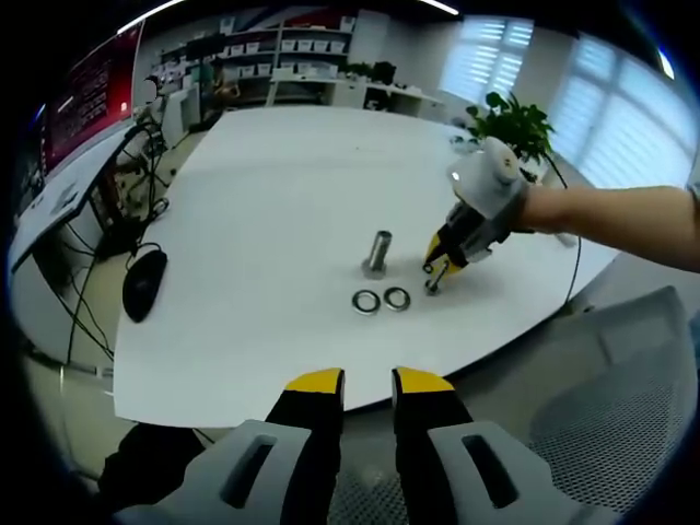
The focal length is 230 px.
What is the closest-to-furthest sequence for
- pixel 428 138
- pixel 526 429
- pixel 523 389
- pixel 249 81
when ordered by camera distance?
pixel 526 429 → pixel 523 389 → pixel 428 138 → pixel 249 81

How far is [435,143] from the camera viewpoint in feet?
2.648

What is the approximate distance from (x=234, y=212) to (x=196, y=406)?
1.019 ft

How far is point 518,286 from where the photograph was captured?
36.5cm

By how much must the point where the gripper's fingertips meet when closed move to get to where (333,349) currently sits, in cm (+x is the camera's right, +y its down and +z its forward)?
(-3.1, 4.1, 12.0)

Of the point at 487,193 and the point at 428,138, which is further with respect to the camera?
the point at 428,138

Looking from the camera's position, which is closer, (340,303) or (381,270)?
(340,303)

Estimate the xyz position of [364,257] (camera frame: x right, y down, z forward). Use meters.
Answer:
(0.002, -0.013, 0.338)

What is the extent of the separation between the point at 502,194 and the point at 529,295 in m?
0.273

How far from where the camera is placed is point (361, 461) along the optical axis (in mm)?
168

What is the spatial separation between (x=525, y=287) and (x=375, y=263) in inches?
12.06

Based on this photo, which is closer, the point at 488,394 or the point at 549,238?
the point at 488,394

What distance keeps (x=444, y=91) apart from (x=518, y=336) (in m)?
4.387

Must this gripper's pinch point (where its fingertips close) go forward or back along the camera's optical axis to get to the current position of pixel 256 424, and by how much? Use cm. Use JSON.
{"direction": "back", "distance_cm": 6.9}

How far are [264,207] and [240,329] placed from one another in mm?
228

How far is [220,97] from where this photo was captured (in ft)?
8.760

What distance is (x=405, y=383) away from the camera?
0.310 ft

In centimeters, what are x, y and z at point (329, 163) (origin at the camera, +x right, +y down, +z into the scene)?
(-8.0, -24.6, 51.5)

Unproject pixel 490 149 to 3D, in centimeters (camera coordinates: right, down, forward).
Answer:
(11.9, -11.0, 17.4)

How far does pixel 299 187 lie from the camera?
428 millimetres

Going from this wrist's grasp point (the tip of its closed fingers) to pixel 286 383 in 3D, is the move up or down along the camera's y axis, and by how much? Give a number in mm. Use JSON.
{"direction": "down", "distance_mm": 71}

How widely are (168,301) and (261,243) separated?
0.543 ft

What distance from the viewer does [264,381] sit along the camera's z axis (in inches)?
8.07

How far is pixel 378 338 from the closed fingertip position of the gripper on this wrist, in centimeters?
14.3

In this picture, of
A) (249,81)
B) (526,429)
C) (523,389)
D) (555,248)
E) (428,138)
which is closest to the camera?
(526,429)

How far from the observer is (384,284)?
12.35 inches

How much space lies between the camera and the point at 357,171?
0.511m
